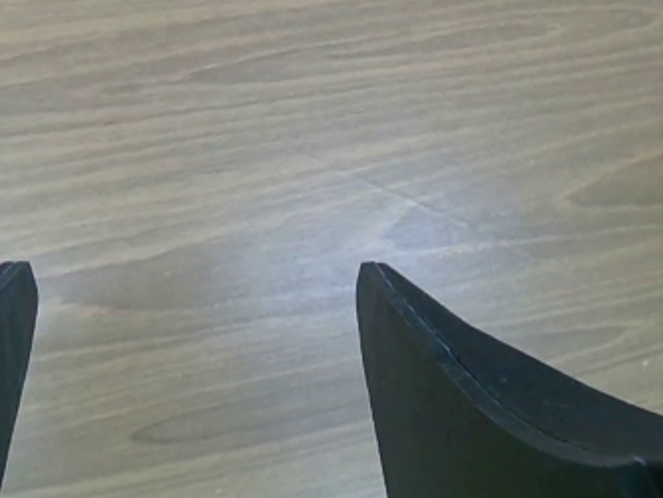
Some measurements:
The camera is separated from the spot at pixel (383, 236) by 40.4 cm.
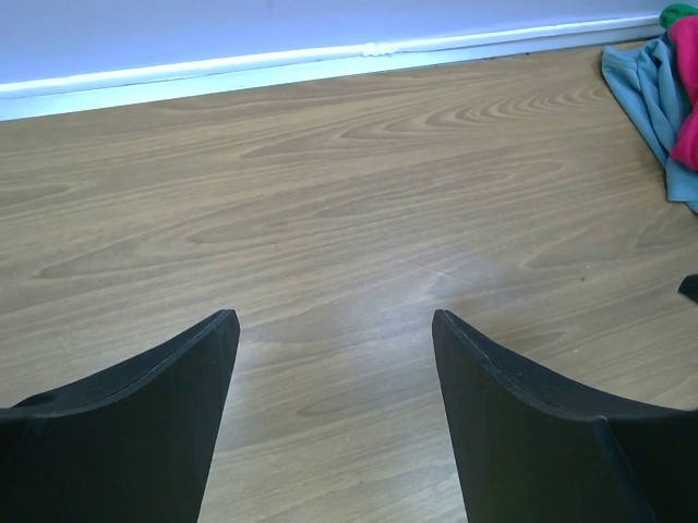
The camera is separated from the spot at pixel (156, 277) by 35.9 cm.
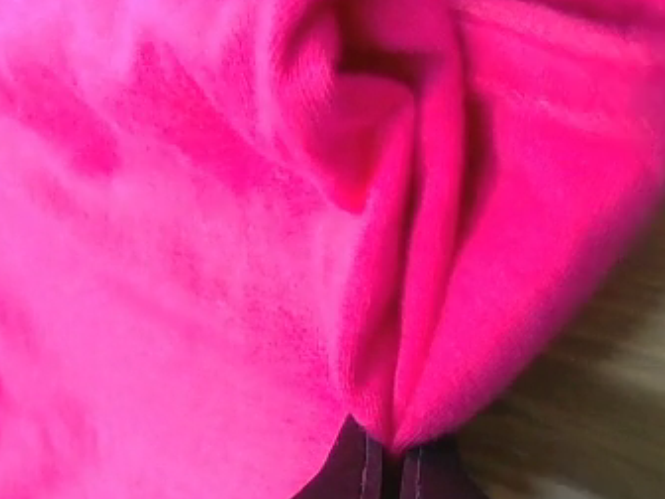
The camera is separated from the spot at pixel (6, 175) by 19.2 cm.
